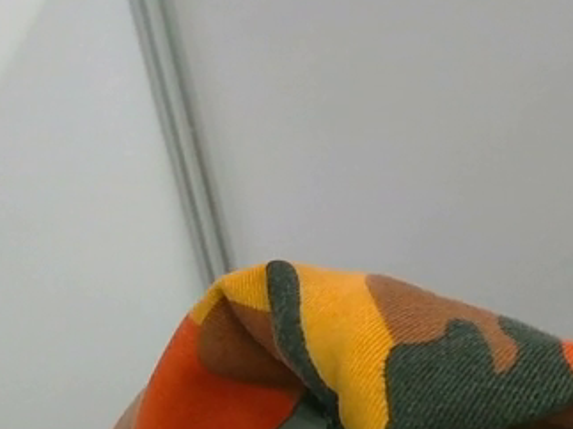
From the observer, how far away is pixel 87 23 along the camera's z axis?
73.1 centimetres

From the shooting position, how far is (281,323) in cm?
12.2

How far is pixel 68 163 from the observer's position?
70.3cm

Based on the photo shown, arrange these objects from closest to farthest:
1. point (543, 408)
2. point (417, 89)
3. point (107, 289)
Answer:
1. point (543, 408)
2. point (417, 89)
3. point (107, 289)

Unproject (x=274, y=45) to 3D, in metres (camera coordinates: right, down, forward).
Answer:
(-0.011, -0.170, 0.730)

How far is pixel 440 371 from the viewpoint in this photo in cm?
10.1

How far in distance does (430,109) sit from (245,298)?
0.544m

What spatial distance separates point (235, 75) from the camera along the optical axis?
0.768m

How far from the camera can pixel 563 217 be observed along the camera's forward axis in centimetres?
59.6

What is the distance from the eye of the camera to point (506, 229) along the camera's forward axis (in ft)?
2.071

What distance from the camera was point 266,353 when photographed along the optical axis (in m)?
0.136

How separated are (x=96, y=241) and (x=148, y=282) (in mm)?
80

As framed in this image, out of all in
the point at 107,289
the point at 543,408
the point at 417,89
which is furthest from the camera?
the point at 107,289

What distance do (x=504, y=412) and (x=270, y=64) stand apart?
2.194ft

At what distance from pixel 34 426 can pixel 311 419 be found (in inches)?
24.60

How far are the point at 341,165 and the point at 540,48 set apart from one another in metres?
0.229

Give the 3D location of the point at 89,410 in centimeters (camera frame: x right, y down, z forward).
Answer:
(-19.8, 19.9, 70.6)

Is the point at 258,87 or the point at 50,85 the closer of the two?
the point at 50,85

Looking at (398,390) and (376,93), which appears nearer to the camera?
(398,390)

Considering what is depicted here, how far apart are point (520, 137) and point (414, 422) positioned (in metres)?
0.552

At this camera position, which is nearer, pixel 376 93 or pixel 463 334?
pixel 463 334

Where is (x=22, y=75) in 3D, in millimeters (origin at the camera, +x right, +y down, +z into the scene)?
(-238, -124, 672)

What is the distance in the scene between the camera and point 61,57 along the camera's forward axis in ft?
2.316
